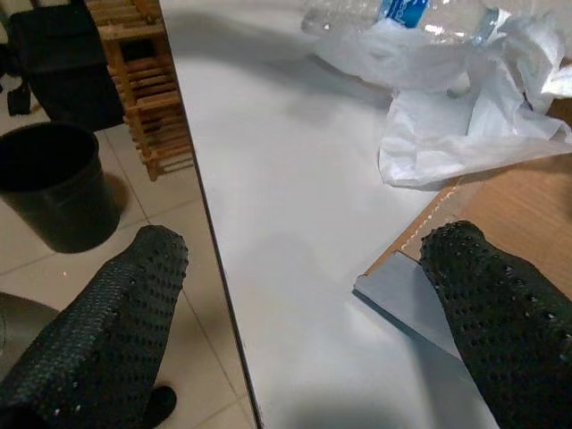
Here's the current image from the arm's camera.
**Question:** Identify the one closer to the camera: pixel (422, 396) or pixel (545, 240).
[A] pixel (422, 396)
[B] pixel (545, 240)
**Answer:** A

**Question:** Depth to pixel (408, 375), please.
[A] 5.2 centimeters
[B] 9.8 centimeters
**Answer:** B

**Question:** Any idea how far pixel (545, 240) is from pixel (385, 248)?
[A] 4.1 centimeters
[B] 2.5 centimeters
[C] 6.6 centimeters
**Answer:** C

